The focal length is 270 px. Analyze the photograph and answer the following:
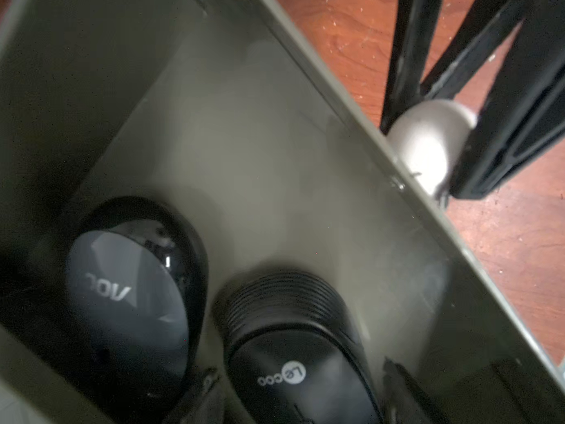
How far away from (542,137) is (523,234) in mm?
231

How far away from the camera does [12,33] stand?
7.4cm

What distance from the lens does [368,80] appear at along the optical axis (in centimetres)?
23.5

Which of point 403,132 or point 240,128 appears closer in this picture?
point 403,132

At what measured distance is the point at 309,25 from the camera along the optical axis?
0.780 ft

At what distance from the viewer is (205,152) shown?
127 millimetres

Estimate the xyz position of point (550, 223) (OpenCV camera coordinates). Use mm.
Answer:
(238, 9, 223)

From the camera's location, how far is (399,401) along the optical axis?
7.3cm

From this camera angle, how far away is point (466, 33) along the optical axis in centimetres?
7.7

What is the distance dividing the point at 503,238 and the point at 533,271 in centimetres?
4.2

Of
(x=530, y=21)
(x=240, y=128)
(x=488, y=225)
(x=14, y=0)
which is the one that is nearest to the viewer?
(x=530, y=21)

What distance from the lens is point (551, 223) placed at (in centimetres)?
22.3

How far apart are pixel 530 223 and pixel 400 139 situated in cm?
24.0

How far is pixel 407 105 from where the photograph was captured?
3.31 inches

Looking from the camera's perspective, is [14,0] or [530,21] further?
[14,0]

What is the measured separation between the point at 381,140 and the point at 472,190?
0.095ft

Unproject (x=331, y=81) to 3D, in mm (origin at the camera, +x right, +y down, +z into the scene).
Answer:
(14, -34, 76)

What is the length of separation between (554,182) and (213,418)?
297mm

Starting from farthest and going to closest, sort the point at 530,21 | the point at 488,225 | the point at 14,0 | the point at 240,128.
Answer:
the point at 488,225 > the point at 240,128 > the point at 14,0 > the point at 530,21

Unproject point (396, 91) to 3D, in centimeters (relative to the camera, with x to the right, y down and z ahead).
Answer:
(3.5, -3.4, 8.1)

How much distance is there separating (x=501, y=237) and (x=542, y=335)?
10.6 centimetres

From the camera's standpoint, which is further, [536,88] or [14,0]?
[14,0]

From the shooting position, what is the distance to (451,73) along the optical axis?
3.17 inches
